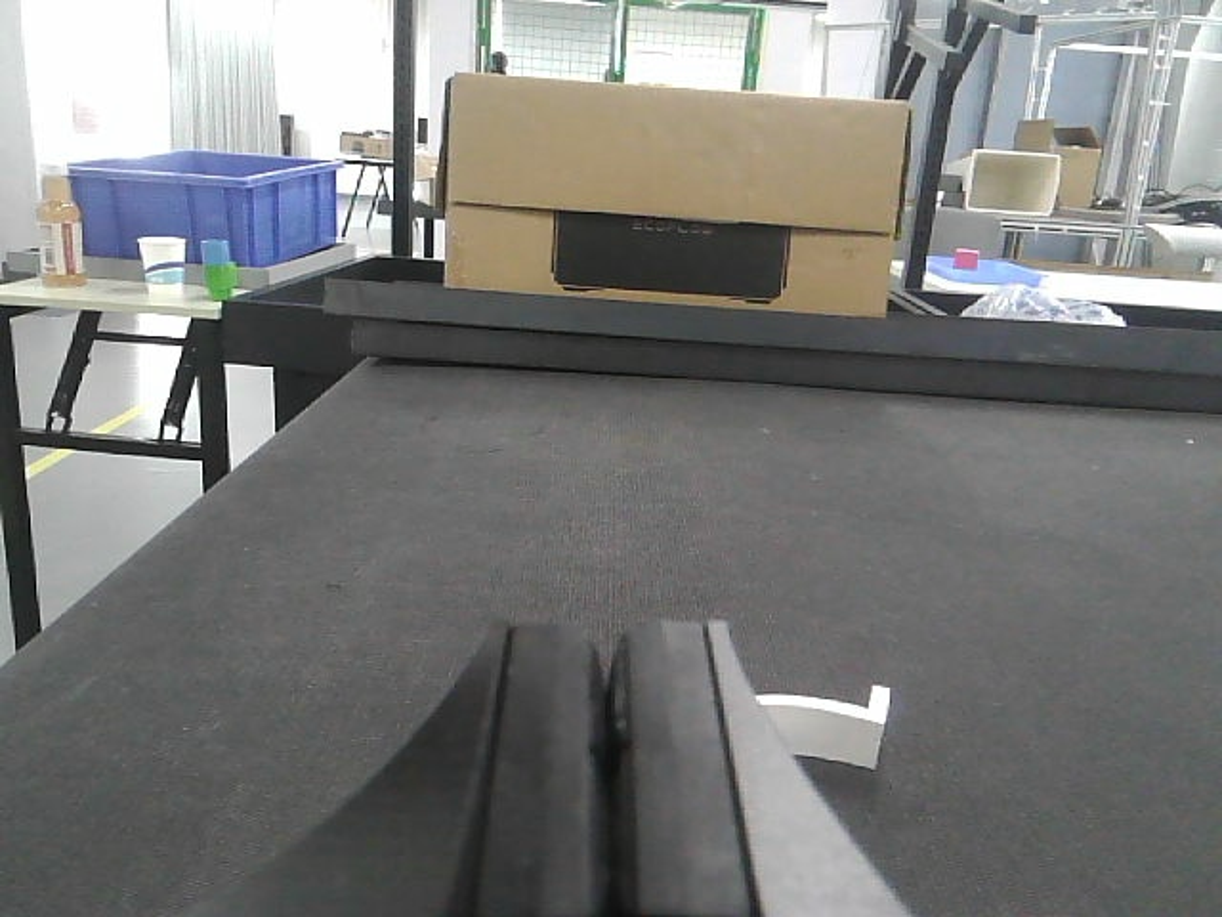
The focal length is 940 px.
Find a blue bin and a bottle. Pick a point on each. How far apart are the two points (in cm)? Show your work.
Blue bin: at (201, 203), depth: about 151.8 cm
Bottle: at (62, 230), depth: about 142.6 cm
Offset in the image plane: about 18.1 cm
Depth offset = 151.8 - 142.6 = 9.2 cm
Distance = sqrt(offset in the image plane^2 + depth offset^2) = sqrt(18.1^2 + 9.2^2) = 20.3 cm
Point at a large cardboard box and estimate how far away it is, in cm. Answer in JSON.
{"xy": [673, 191], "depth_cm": 95.3}
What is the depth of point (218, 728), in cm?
38.4
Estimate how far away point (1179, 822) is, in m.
0.360
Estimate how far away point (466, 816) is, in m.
0.078
